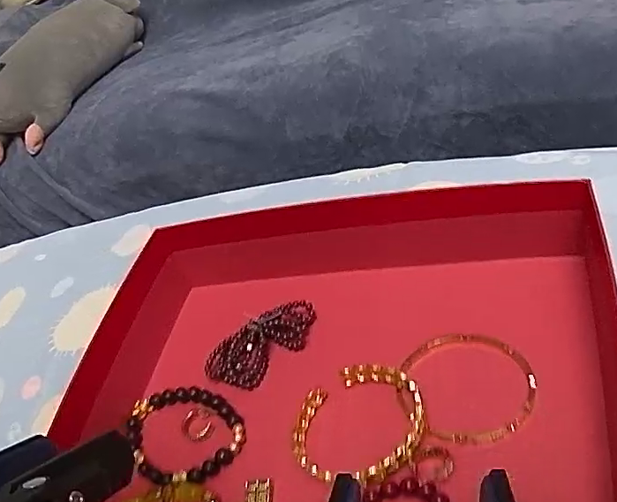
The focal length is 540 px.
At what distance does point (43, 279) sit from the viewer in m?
0.448

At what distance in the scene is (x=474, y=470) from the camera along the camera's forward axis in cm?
19.1

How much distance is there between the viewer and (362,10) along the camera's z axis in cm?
85.4

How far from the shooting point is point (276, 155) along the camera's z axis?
82.1 cm

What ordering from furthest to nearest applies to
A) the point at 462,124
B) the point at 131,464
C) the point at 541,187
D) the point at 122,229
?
1. the point at 462,124
2. the point at 122,229
3. the point at 541,187
4. the point at 131,464

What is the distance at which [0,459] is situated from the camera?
6.11 inches

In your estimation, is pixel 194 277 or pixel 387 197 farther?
pixel 194 277

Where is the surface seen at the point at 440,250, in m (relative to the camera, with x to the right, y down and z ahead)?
(0.068, -0.001, 0.277)

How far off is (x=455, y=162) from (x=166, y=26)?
3.561 ft

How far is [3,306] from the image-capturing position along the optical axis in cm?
44.6

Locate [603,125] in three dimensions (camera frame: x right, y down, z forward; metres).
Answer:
(0.388, -0.187, 0.659)

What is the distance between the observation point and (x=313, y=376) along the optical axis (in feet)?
0.841

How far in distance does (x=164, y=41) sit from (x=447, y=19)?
701mm

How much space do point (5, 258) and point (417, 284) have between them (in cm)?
45.8

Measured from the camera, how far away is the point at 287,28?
928 mm

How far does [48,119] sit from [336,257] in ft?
3.005

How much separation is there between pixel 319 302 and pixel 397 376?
0.249ft

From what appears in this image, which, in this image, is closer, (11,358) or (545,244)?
(545,244)

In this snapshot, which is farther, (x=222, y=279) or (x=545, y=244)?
(x=222, y=279)

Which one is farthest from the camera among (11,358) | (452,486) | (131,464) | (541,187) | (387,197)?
(11,358)

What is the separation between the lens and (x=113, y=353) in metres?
0.272

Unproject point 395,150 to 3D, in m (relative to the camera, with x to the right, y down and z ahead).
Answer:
(0.118, -0.144, 0.767)

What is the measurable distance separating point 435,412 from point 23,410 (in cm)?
27.2
